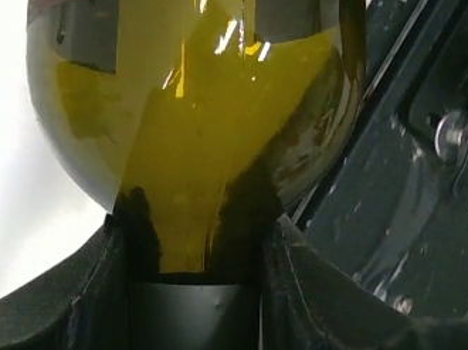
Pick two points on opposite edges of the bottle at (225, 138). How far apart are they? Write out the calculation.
Physical size ≈ 6.6 cm
Endpoints: (48, 138), (346, 138)
Size in the image = 346 - 48 = 298 px
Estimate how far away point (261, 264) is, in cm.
12.3
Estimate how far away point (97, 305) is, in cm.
8.8
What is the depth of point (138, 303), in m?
0.115
